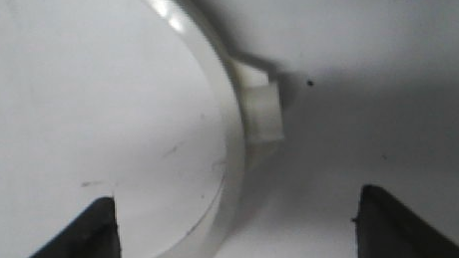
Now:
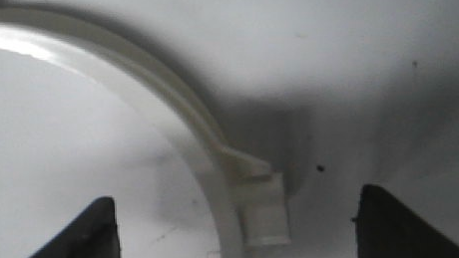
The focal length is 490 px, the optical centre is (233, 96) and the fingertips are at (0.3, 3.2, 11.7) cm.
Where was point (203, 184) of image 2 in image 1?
[215, 93]
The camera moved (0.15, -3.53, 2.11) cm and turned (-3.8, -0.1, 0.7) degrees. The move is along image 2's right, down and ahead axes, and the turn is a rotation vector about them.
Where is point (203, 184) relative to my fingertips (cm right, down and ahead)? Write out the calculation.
Match in image 1: (215, 93)
Lens distortion: small
Corrected for the turn = (215, 93) rotated by (3.8, 0.1, -0.7) degrees = (216, 61)
Parallax in y = 61 − 184 = -123 px
Pixels from centre = 61 − 96 = -35 px
Depth = (focal length × move down − pixels from centre × move ahead) ÷ parallax = (490 × (-3.53) − (-35) × 2.11) ÷ (-123) = (-1729.7 − (-73.85)) ÷ (-123) = -1655.85 ÷ (-123) = 13.5 cm
Right of the camera = (x − centre x) × depth ÷ focal length = (203 − 233) × 13.5 ÷ 490 = -0.8 cm
Down from the camera = (y − centre y) × depth ÷ focal length = (184 − 96) × 13.5 ÷ 490 = 2.4 cm
From the fingertips = (right, down, depth) − fingertips = (-0.8, 2.4, 13.5) − (0.3, 3.2, 11.7) = (-1.1, -0.8, 1.8) cm
Between the fingers? no
